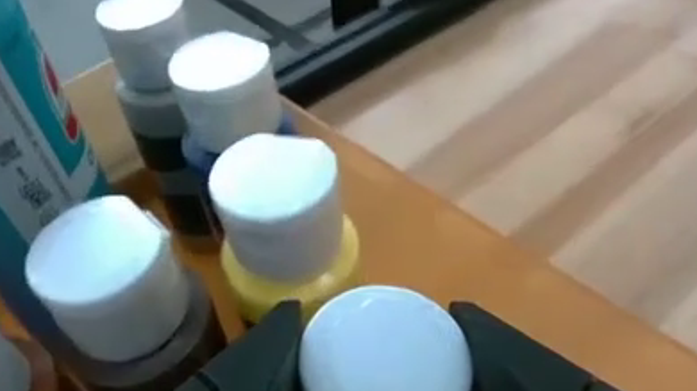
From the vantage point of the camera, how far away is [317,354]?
8.6 cm

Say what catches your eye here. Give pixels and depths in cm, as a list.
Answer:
- small white-capped paint bottle (383,379): 8.3 cm

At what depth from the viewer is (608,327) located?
200 millimetres

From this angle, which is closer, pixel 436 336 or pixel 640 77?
pixel 436 336

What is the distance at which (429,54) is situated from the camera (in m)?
0.324

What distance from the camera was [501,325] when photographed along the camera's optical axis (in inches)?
3.67

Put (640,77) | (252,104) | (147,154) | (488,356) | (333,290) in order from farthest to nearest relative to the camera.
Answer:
1. (640,77)
2. (147,154)
3. (252,104)
4. (333,290)
5. (488,356)

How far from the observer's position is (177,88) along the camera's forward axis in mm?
146

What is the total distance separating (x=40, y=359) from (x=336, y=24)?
31.3 cm

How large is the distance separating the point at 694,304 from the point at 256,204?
0.174 m

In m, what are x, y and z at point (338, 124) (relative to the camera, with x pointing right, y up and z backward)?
(-0.005, 0.035, -0.287)

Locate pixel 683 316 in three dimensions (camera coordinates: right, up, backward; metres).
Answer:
(0.117, -0.043, -0.204)

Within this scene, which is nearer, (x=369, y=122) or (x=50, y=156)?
(x=50, y=156)

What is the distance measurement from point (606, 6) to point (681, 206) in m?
0.156

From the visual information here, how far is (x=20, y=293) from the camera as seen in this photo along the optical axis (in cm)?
15.3

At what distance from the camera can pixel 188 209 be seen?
0.208 metres

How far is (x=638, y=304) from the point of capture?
8.20 inches

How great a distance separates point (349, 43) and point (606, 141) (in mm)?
136
